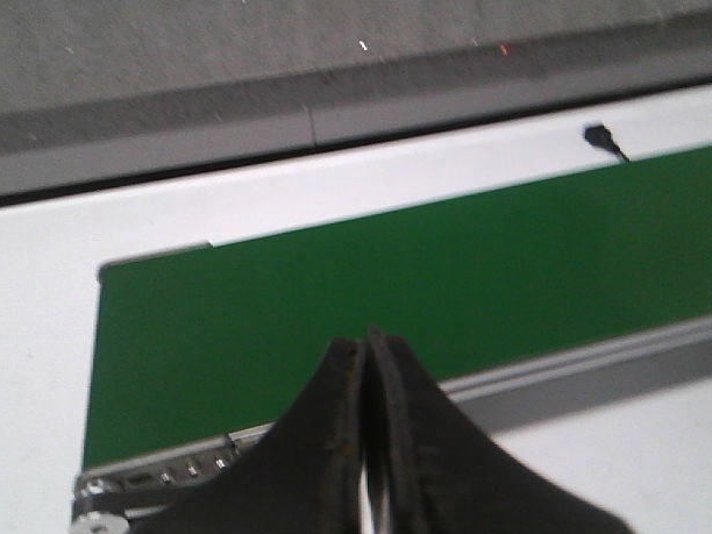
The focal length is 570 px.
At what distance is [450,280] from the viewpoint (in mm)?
381

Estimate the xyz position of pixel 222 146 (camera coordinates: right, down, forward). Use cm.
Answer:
(-13.6, -12.4, 58.1)

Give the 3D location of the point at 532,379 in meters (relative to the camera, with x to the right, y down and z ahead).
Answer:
(0.105, 0.067, 0.343)

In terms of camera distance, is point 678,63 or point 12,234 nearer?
point 12,234

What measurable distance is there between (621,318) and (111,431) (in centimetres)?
30.3

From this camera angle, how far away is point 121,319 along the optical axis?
0.373 meters

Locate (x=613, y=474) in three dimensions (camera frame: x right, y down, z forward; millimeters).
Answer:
(157, 126, 354)

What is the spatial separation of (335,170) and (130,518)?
0.376m

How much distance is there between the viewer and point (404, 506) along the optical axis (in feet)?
0.228

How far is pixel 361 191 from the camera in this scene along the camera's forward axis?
55.9 centimetres

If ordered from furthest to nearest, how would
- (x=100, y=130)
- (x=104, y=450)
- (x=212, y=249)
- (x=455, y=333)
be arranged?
(x=100, y=130)
(x=212, y=249)
(x=455, y=333)
(x=104, y=450)

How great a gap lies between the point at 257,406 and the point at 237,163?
1.118ft

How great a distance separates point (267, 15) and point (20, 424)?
14.88 inches

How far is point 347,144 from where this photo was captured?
0.614 meters

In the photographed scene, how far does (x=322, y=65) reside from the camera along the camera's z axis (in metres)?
0.543

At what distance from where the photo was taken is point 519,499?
0.065 meters

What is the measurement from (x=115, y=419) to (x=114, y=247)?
0.238 metres

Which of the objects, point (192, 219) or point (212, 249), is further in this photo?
point (192, 219)

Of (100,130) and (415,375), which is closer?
(415,375)

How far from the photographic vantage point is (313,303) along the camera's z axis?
0.374 m

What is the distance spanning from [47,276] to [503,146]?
453 millimetres

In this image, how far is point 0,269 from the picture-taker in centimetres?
50.9

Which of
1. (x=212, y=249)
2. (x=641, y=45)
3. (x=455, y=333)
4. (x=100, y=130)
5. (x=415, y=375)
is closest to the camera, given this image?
(x=415, y=375)
